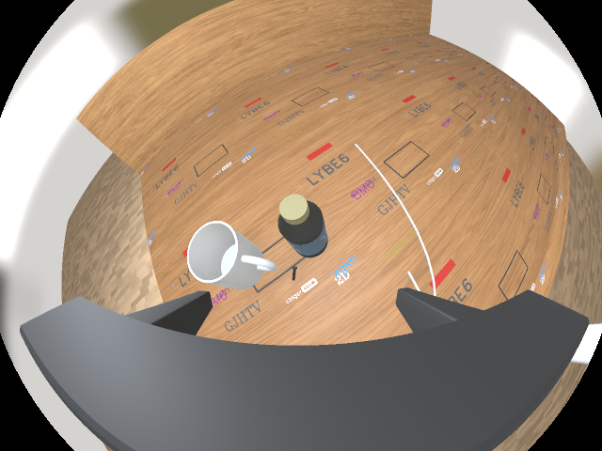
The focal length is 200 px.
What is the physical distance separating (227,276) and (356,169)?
27.5 cm

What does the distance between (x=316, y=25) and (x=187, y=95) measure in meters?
0.520

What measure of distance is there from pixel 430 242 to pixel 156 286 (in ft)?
5.574

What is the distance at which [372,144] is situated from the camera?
1.167 ft

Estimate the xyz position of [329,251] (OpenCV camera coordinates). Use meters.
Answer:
(0.043, 0.039, 0.295)

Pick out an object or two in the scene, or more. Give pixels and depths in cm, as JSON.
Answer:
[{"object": "mug", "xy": [219, 255], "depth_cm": 31.3}, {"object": "bottle", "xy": [303, 225], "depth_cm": 21.3}]

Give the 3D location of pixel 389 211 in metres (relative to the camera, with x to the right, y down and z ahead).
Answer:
(0.143, -0.022, 0.298)

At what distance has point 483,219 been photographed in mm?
252

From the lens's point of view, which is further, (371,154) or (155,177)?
(155,177)

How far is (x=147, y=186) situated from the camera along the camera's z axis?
1.548 ft

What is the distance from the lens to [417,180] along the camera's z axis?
0.308 meters

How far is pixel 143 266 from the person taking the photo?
52.06 inches

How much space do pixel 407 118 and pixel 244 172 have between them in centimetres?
39.0

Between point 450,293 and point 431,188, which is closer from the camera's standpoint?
point 450,293

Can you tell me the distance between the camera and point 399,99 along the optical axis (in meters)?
0.400

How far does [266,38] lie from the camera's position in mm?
436

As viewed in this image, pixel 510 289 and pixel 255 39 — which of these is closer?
pixel 510 289

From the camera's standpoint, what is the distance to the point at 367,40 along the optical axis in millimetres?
595
